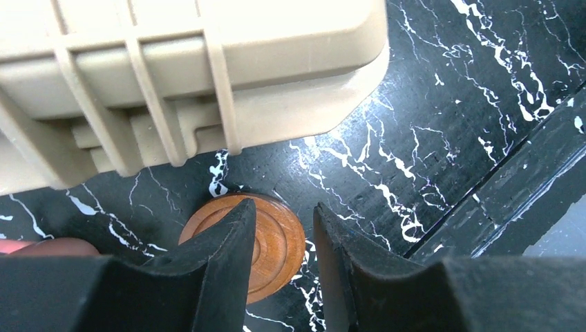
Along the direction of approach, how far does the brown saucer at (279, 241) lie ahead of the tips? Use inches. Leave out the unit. 1.9
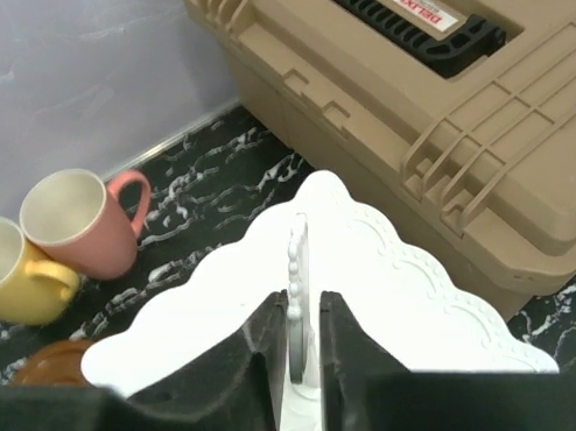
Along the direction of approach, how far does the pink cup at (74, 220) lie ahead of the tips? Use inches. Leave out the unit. 9.9
